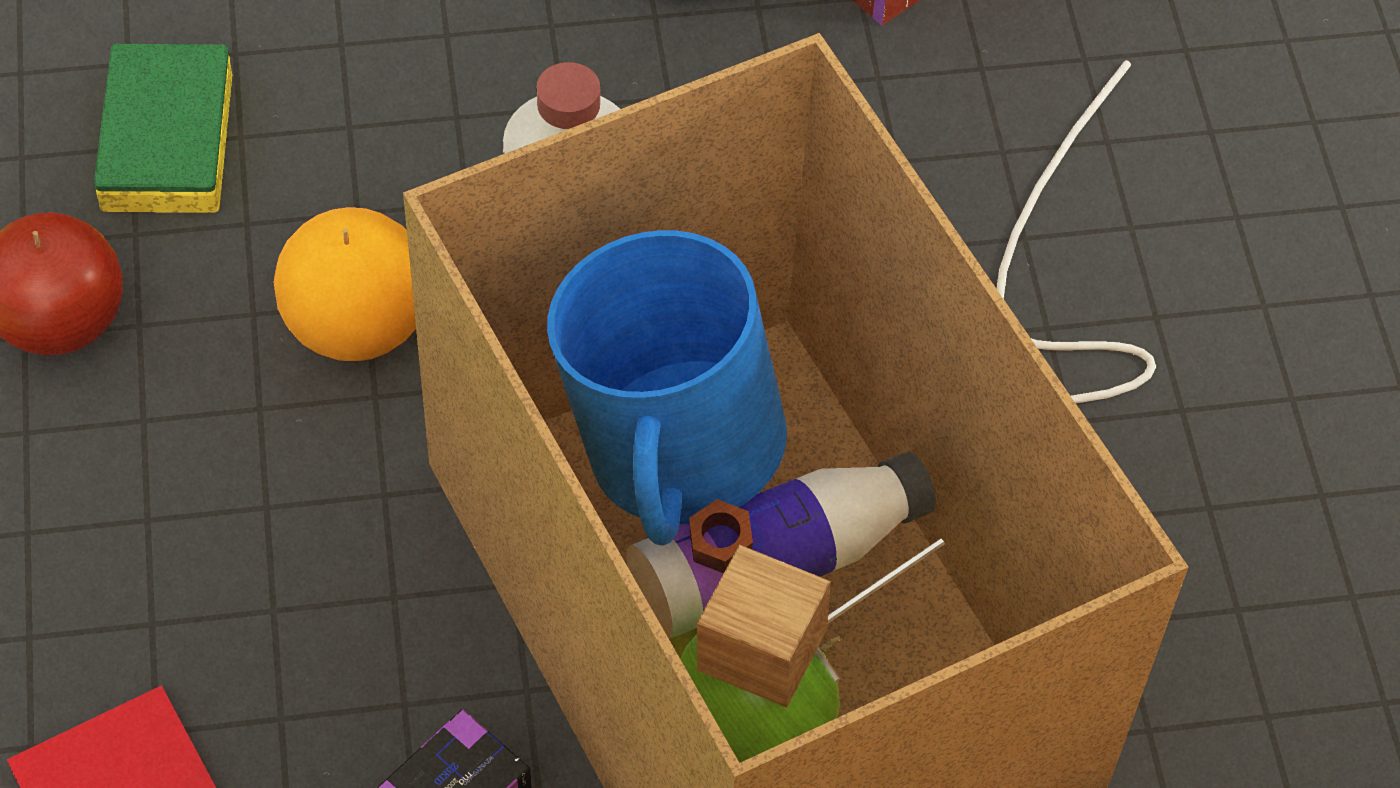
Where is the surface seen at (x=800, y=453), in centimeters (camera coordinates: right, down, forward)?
(4.9, 2.9, 136.6)

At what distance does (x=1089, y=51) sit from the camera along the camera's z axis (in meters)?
1.51

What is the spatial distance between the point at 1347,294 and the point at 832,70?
358 millimetres

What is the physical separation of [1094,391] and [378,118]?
0.40m

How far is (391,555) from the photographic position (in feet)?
4.37

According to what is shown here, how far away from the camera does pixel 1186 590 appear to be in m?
1.33

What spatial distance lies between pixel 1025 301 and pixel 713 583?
0.30 m

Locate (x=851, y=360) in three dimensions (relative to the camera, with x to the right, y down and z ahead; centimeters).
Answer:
(7.3, -1.6, 134.2)

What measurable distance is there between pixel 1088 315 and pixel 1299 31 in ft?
0.76

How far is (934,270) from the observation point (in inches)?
47.26

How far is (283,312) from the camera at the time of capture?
4.449ft

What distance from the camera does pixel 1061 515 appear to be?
1.18 meters

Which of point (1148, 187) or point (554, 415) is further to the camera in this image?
point (1148, 187)

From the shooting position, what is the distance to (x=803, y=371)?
1.39m

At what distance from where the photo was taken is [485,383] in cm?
116.9

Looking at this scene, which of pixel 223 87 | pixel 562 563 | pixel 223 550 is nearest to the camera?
pixel 562 563

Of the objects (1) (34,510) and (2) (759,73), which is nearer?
(2) (759,73)

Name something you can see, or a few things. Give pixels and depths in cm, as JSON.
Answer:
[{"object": "mug", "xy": [660, 341], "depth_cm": 125.4}, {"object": "cube", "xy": [762, 625], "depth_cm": 113.3}]
